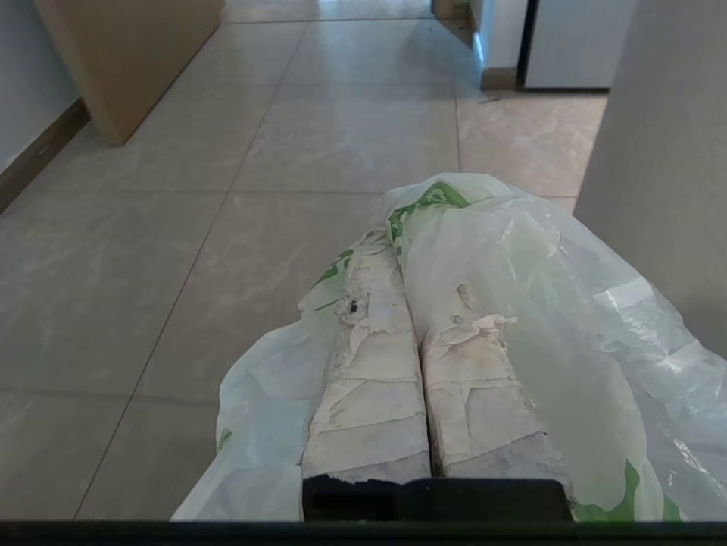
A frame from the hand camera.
1. Is the spot at pixel (520, 122) further back in the scene than the spot at pixel (616, 194)? True or false?
true
2. Which is farther away in this picture, the spot at pixel (556, 66) or the spot at pixel (375, 69)?
the spot at pixel (375, 69)
3. depth from camera for the spot at pixel (202, 137)
around 1.52 m
4. How far do you reckon the spot at pixel (189, 105) is from the spot at pixel (616, 194)?
around 1.60 m
5. In this image, is the spot at pixel (680, 63) over 0.7 m away from the camera? True or false?
false
6. what is distance of the spot at pixel (189, 105) to the camera
around 1.68 m
7. Give me the direct distance from the spot at pixel (680, 63) to the spot at pixel (202, 137).
around 1.43 m
8. How far does the spot at pixel (375, 69) sit from the spot at pixel (556, 66)?
around 0.62 m
